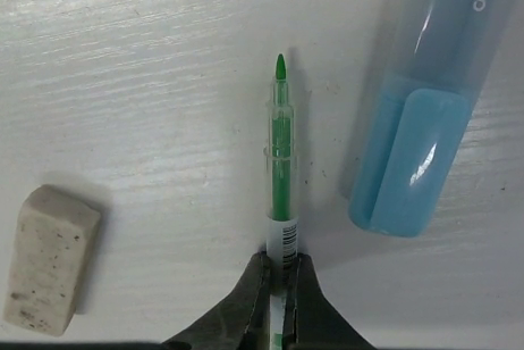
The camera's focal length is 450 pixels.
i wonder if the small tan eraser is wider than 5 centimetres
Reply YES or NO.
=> NO
